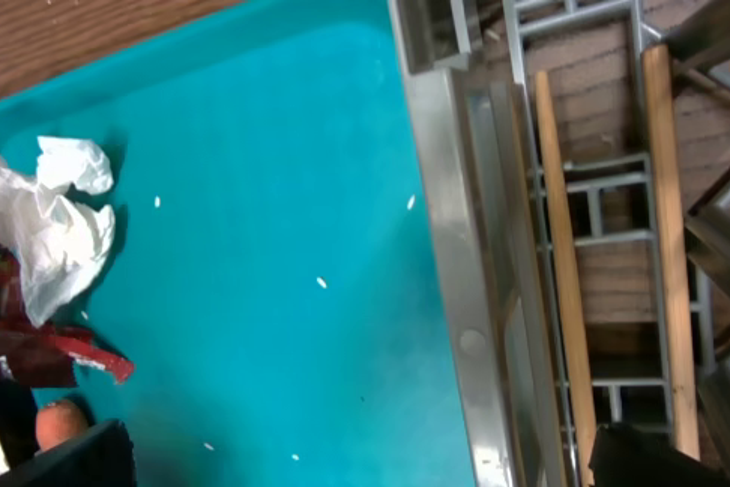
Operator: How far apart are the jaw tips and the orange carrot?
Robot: approx. 28.6 centimeters
